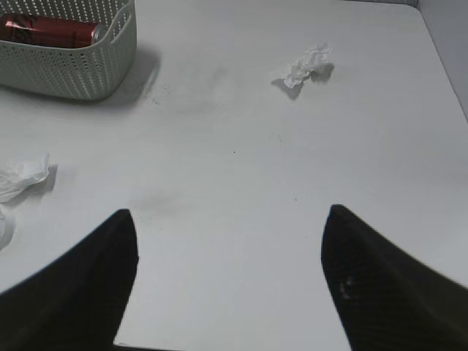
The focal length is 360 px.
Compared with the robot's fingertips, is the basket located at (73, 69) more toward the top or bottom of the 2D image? top
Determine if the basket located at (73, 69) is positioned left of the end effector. yes
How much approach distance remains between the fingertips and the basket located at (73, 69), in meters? 0.315 m
